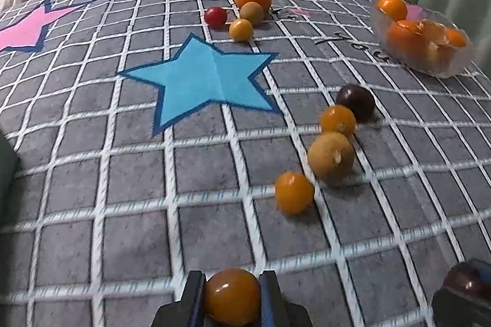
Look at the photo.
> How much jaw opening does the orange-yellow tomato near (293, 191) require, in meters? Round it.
Approximately 0.02 m
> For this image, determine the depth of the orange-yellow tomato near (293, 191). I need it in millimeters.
Approximately 147 mm
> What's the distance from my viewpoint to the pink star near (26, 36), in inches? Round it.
Approximately 11 in
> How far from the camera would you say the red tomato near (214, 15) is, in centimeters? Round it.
Approximately 25 cm
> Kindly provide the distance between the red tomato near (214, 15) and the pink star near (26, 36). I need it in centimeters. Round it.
Approximately 26 cm
